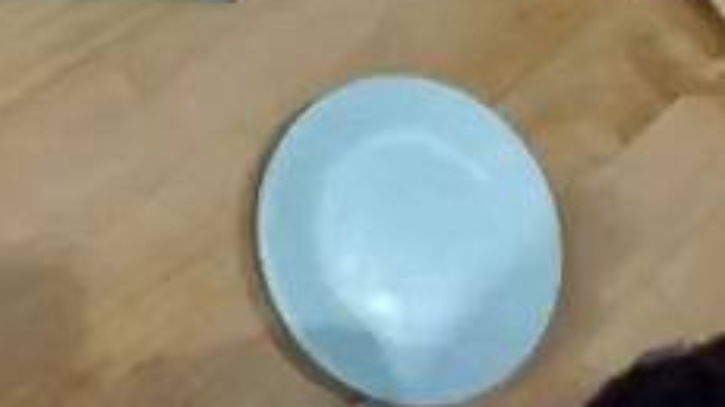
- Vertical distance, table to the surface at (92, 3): 0.000 m.
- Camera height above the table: 0.353 m.
